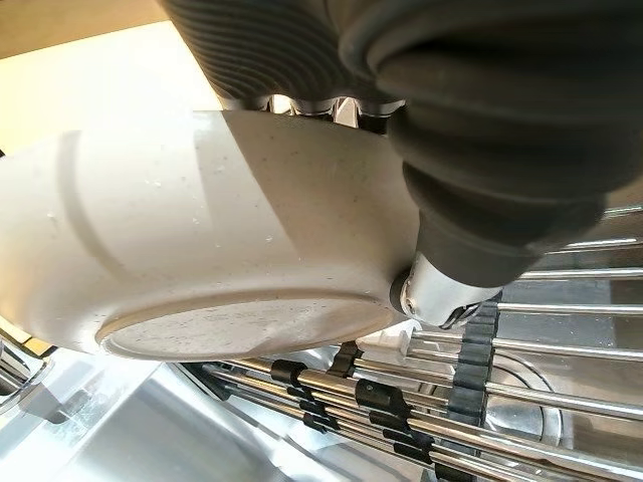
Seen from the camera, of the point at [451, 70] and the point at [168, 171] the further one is the point at [168, 171].
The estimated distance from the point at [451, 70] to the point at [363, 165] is 49 mm.
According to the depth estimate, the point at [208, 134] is 79 mm from the camera.
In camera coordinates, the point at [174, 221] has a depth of 84 mm.
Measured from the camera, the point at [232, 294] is 99 mm away.
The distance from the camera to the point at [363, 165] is 92 mm.
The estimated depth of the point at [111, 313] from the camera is 106 mm.
